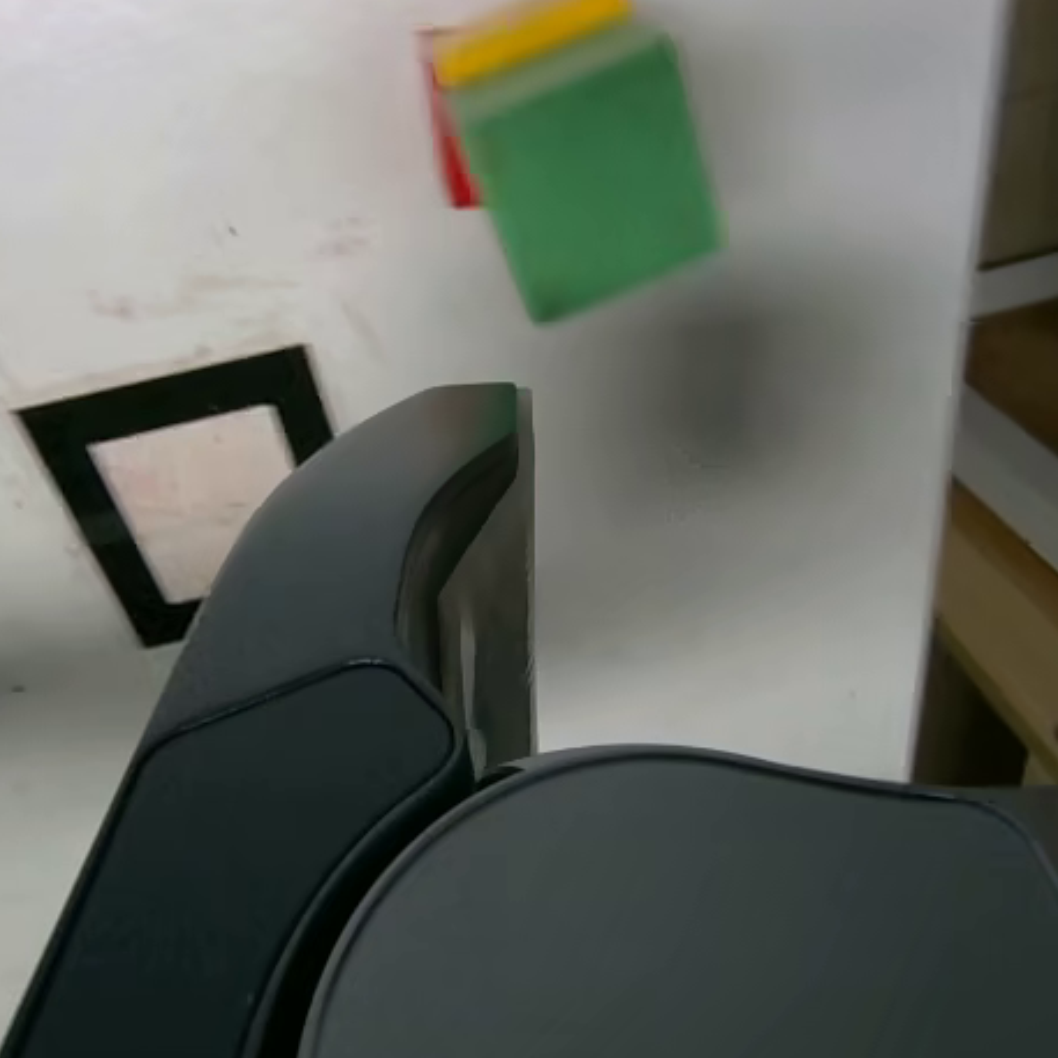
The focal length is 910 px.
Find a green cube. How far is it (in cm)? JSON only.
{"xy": [589, 172], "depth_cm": 17.5}
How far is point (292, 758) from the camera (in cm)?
6.9
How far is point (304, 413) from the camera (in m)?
0.306
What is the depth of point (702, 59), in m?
0.265
